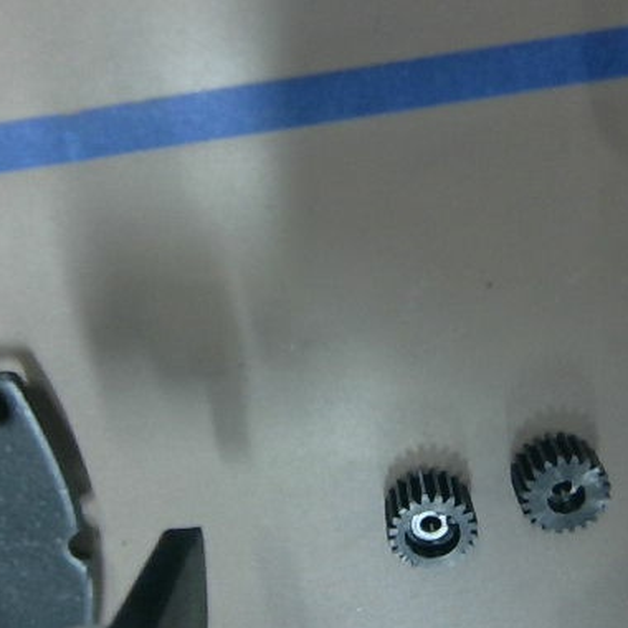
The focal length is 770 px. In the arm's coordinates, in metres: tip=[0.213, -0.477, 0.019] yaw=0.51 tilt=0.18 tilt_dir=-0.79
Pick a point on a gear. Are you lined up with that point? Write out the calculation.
Gear: pixel (559, 476)
Spot straight below the gripper: (421, 473)
Offset right in the picture ≈ 0.031 m
Offset up in the picture ≈ 0.003 m
Picture right, in the arm's axes = (cos(yaw), sin(yaw)) = (cos(0.51), sin(0.51)) = (0.873, 0.488)
Picture up, in the arm's axes = (-sin(yaw), cos(yaw)) = (-0.488, 0.873)
Move = offset right · picture right + offset up · picture up = 0.031 · (0.873, 0.488) + 0.003 · (-0.488, 0.873) = (0.026, 0.018) m
Goal = tip + move = (0.213, -0.477) + (0.026, 0.018) = (0.239, -0.459) m
Length of the move = √(0.026² + 0.018²) = 0.032 m
Lined up (within 0.02 m)? 0.032 ≥ 0.02, so no
